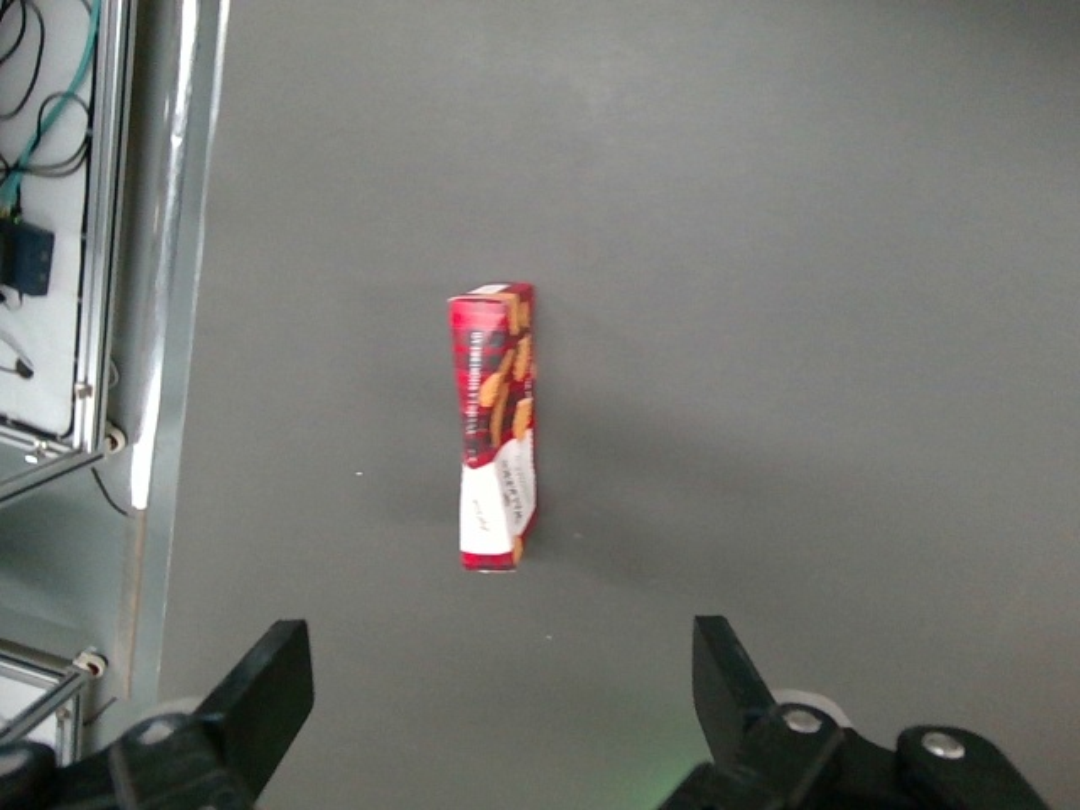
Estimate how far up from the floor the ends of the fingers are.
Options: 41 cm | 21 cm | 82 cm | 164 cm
41 cm
